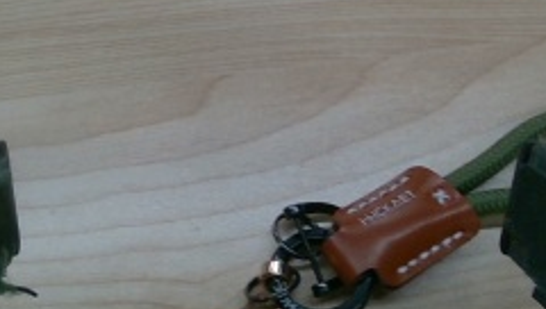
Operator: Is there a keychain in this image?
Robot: yes
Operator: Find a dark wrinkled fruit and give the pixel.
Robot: The camera can't see the dark wrinkled fruit from here.
